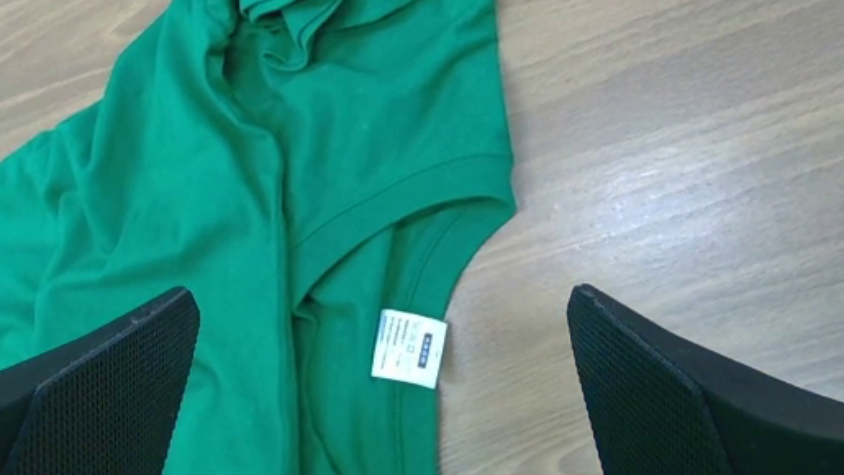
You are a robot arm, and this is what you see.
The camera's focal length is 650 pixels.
<question>Suppose a robot must pull the green cloth at x=292, y=154, not push it, so it lines up with the image centre. Which side of the green cloth at x=292, y=154 should the gripper hold, right or left?
Options: left | right</question>
<answer>right</answer>
<question>Once the photo is flipped top to bottom, which side of the frame holds the green cloth at x=292, y=154, right or left?
Options: right | left</question>
<answer>left</answer>
